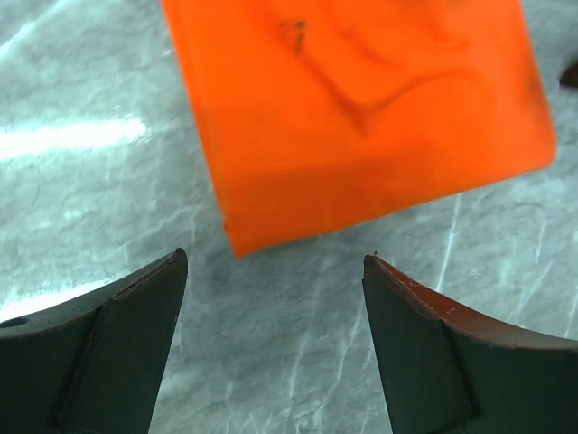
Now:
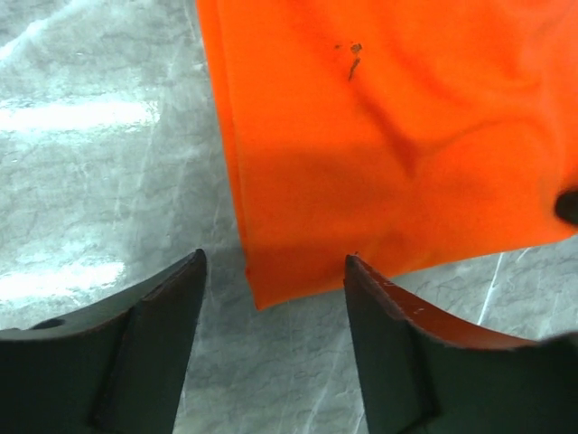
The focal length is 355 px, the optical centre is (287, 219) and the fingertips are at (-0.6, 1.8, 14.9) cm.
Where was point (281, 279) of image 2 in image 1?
[256, 232]
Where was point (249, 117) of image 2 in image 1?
[214, 90]
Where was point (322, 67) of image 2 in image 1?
[273, 45]
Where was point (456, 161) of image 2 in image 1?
[399, 116]
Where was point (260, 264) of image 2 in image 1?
[236, 219]
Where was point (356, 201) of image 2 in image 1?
[315, 158]
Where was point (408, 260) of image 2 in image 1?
[368, 208]
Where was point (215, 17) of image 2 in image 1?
[177, 9]
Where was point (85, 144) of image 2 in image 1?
[76, 125]
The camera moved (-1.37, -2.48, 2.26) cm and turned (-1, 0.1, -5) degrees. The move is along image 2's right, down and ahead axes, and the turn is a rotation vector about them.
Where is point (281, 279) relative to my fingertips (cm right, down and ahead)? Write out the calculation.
In image 1: (256, 232)
Lens distortion: small
With the camera's turn undone = (256, 232) rotated by (1, -0.1, 5) degrees = (255, 223)
Disparity in y = 223 - 279 = -56 px
Pixels from centre = 223 - 219 = 4 px
Depth = (focal length * move down - pixels from centre * move ahead) / disparity = (355 * (-2.48) - 4 * 2.26) / (-56) = (-880.4 - 9.04) / (-56) = -889.44 / (-56) = 15.9 cm
Right of the camera = (x - centre x) * depth / focal length = (281 - 287) * 15.9 / 355 = -0.3 cm
Down from the camera = (y - centre y) * depth / focal length = (279 - 219) * 15.9 / 355 = 2.7 cm
From the fingertips = (right, down, depth) - fingertips = (-0.3, 2.7, 15.9) - (-0.6, 1.8, 14.9) = (0.3, 0.9, 1.0) cm
Between the fingers? maybe
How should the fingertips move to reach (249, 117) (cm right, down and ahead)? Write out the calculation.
In image 1: (214, 90)
Lens distortion: small
With the camera's turn undone = (214, 90) rotated by (1, -0.1, 5) degrees = (225, 77)
Disparity in y = 77 - 117 = -40 px
Pixels from centre = 77 - 219 = -142 px
Depth = (focal length * move down - pixels from centre * move ahead) / disparity = (355 * (-2.48) - (-142) * 2.26) / (-40) = (-880.4 - (-320.92)) / (-40) = -559.48 / (-40) = 14.0 cm
Right of the camera = (x - centre x) * depth / focal length = (249 - 287) * 14.0 / 355 = -1.5 cm
Down from the camera = (y - centre y) * depth / focal length = (117 - 219) * 14.0 / 355 = -4.0 cm
From the fingertips = (right, down, depth) - fingertips = (-1.5, -4.0, 14.0) - (-0.6, 1.8, 14.9) = (-0.9, -5.8, -0.9) cm
Between the fingers? no
